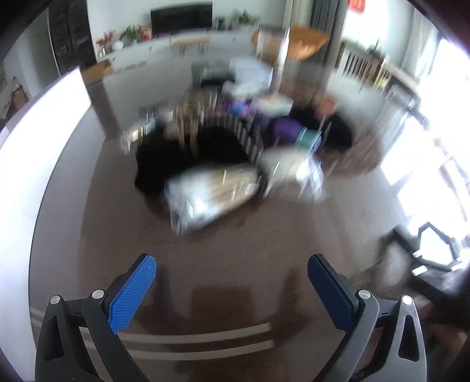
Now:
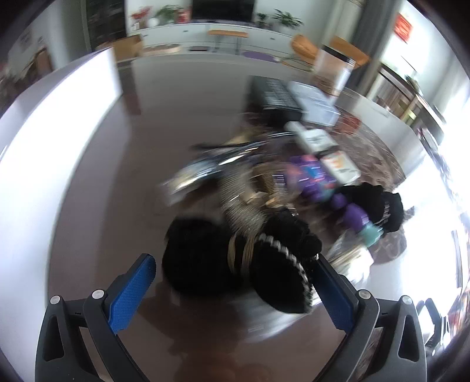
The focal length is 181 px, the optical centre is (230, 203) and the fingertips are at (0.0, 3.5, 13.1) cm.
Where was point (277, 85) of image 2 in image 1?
[214, 63]
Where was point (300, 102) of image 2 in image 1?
[233, 69]
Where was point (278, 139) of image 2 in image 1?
[212, 98]
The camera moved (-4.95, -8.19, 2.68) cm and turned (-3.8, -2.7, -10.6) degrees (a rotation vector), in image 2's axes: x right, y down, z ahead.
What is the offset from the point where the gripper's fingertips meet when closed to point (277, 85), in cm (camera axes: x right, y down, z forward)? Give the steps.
Match in image 1: (214, 63)
Lens distortion: too large to triangulate
Depth by eye ≈ 23.1 cm
Right of the camera ≈ 7.4 cm
Down from the camera ≈ -18.5 cm
From the fingertips = (right, down, depth) - fingertips = (7.4, -18.5, 23.1) - (0.0, 3.5, 13.1) = (7.4, -22.0, 10.0) cm
Would closing now pinch that exact spot? no
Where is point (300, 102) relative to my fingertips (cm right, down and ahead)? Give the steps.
Match in image 1: (233, 69)
Lens distortion: too large to triangulate
Depth by eye ≈ 22.6 cm
Right of the camera ≈ 10.6 cm
Down from the camera ≈ -15.3 cm
From the fingertips = (right, down, depth) - fingertips = (10.6, -15.3, 22.6) - (0.0, 3.5, 13.1) = (10.6, -18.8, 9.5) cm
Would closing now pinch that exact spot? no
